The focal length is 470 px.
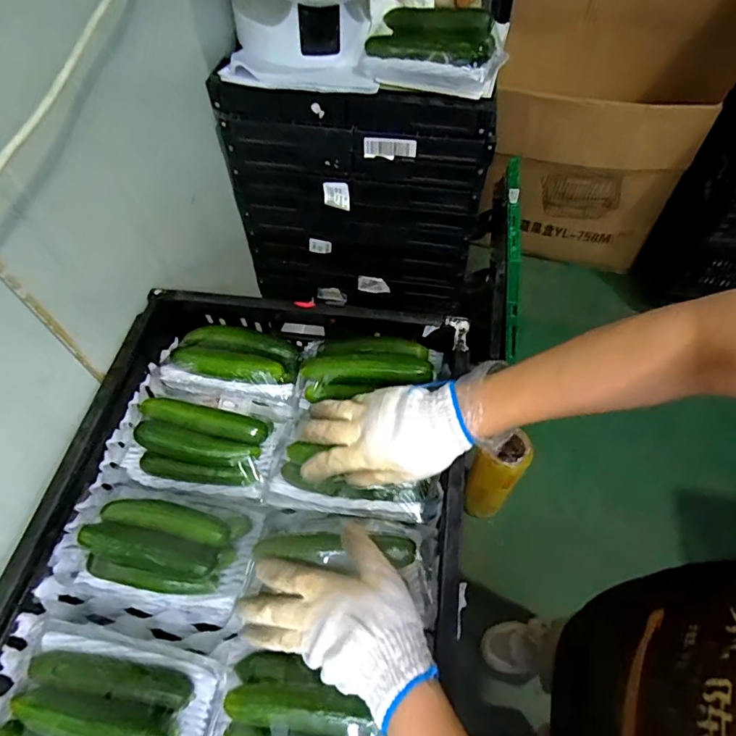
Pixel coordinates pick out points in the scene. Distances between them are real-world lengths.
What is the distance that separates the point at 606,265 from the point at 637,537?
1044 mm

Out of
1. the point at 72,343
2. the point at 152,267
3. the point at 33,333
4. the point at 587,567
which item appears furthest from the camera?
the point at 587,567

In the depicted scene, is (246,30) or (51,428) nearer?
(51,428)

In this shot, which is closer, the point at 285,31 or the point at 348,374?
the point at 348,374

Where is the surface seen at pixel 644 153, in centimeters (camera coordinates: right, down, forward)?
(84.5, -65.6, 142.8)

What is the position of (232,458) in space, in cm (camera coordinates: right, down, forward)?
(-14.4, 9.7, 49.7)

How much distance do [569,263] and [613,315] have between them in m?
0.34

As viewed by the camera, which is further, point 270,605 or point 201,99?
point 201,99

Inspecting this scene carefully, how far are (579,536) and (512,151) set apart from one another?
125.1cm

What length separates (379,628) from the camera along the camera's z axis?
341mm

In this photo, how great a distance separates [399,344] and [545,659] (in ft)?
3.04

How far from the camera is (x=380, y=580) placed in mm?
368

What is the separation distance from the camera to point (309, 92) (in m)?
0.63

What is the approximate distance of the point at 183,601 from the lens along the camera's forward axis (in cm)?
44.8

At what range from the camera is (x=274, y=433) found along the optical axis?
21.56 inches

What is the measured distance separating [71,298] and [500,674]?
1186mm

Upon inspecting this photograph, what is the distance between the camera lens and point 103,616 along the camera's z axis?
471 millimetres

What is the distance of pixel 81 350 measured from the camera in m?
0.49

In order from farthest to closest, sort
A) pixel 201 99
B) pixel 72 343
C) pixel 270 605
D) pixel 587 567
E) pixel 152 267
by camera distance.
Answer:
1. pixel 587 567
2. pixel 201 99
3. pixel 152 267
4. pixel 72 343
5. pixel 270 605

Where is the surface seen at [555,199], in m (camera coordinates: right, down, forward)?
(0.635, -0.569, 1.579)

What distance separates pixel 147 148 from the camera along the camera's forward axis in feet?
1.89

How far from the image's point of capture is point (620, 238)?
5.240 ft

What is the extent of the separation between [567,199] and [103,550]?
1628 millimetres
